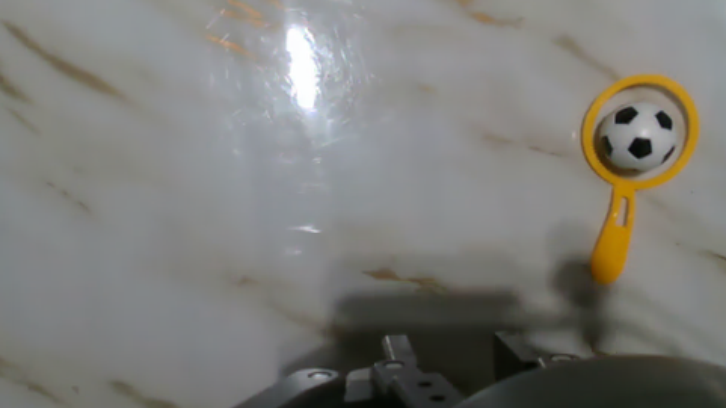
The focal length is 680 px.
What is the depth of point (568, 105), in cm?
36.2
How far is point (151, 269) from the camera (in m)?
0.36
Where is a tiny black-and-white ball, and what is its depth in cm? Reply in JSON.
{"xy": [639, 139], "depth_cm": 33.0}
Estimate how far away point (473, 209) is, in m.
0.36
